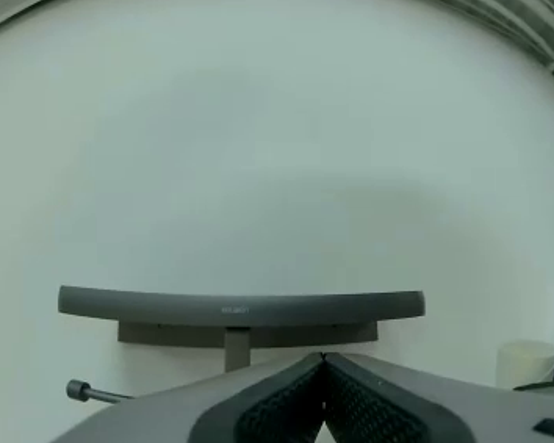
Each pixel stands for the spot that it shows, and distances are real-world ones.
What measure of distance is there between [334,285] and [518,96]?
1.02 metres

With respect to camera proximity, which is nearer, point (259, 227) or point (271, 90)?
point (259, 227)

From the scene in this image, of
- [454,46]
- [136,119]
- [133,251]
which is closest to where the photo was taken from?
[133,251]

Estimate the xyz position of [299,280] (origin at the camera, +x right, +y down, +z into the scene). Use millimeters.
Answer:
(23, 63, 245)

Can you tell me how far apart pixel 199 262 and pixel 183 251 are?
2.4cm

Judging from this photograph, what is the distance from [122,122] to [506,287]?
64.6 centimetres

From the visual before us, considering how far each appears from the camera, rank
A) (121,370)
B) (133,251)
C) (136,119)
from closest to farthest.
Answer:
1. (121,370)
2. (133,251)
3. (136,119)

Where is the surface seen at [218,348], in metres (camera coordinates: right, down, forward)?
(-0.060, 0.121, 0.211)

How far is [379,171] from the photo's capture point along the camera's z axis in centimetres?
30.9

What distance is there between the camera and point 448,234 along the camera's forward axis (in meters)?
0.27

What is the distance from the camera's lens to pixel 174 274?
0.25m

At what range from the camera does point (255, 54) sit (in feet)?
1.42

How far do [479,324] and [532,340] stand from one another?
12.2cm

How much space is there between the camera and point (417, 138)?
0.35 meters

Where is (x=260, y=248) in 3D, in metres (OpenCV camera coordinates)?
(-0.018, 0.029, 0.260)

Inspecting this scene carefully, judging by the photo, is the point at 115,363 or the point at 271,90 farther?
the point at 271,90

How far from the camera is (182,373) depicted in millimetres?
202

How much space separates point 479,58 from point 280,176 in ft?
3.40

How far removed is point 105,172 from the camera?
1.033ft

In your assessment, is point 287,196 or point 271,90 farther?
point 271,90

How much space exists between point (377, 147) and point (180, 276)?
32.2 centimetres

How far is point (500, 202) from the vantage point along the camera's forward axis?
30.2cm

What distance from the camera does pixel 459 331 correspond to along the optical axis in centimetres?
21.5
